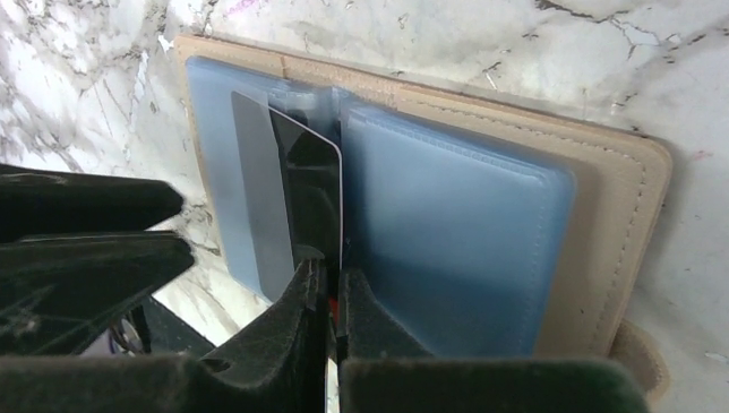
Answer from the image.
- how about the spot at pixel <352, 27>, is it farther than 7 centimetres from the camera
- Yes
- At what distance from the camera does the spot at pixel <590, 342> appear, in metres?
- It's roughly 0.111 metres from the lens.
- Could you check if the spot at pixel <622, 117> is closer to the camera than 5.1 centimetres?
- No
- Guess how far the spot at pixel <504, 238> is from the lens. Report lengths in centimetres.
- Looks like 10.3 centimetres.
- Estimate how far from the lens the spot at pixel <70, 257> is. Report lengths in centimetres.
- Estimated at 12.6 centimetres.
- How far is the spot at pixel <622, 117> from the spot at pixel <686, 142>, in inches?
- Somewhere around 0.4 inches.
